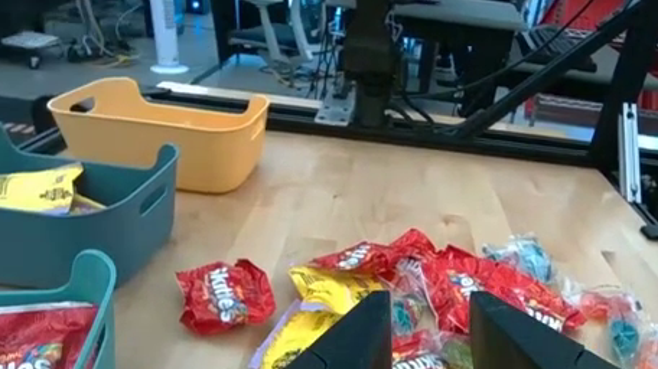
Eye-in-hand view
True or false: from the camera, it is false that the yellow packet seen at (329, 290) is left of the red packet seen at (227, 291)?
True.
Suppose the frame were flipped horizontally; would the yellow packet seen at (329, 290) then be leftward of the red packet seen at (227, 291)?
Yes.
